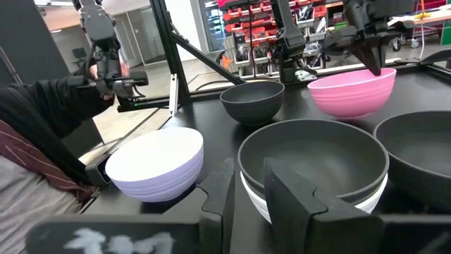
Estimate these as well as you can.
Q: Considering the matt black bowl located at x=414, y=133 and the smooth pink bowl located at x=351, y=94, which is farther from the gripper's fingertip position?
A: smooth pink bowl
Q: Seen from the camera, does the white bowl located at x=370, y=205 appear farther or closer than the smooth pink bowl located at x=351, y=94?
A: closer
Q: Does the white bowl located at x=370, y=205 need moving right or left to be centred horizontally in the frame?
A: left
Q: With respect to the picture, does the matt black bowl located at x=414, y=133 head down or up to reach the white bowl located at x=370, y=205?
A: down
